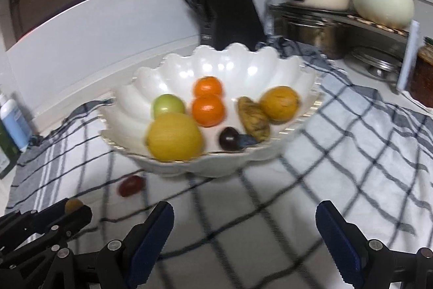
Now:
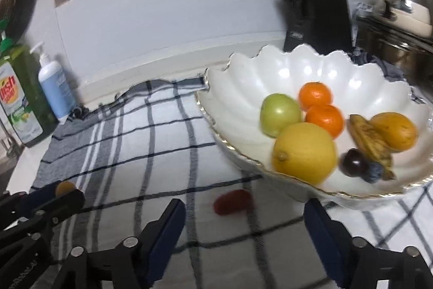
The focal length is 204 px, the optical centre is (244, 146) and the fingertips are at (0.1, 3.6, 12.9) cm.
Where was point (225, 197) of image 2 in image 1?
[124, 183]
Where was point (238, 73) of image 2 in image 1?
[143, 84]
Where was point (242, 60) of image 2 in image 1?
[147, 72]
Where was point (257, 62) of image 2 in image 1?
[160, 70]
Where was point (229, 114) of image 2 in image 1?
[132, 119]
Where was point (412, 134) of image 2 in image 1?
[291, 102]
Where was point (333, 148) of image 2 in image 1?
[197, 129]
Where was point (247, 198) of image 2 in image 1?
[142, 182]
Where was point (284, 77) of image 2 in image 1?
[184, 78]
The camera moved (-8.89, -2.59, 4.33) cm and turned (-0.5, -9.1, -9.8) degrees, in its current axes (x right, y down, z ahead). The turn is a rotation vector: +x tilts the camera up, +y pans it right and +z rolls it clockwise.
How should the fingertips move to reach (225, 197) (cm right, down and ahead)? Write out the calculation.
In image 1: (124, 183)
Lens distortion: too large to triangulate
Depth ≈ 17.0 cm
Right of the camera = (x - centre x) · depth / focal length = (225 - 244) · 17.0 / 204 = -1.6 cm
Down from the camera = (y - centre y) · depth / focal length = (197 - 146) · 17.0 / 204 = 4.2 cm
From the fingertips = (right, down, depth) - fingertips = (-1.6, 4.2, 17.0) - (0.1, 3.6, 12.9) = (-1.7, 0.6, 4.1) cm
Between the fingers? no
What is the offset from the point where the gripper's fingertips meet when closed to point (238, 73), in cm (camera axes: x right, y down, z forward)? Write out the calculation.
In image 1: (143, 84)
Lens distortion: too large to triangulate
Depth ≈ 27.2 cm
Right of the camera ≈ -0.8 cm
Down from the camera ≈ -10.1 cm
From the fingertips = (right, down, depth) - fingertips = (-0.8, -10.1, 27.2) - (0.1, 3.6, 12.9) = (-0.9, -13.7, 14.3) cm
Between the fingers? no
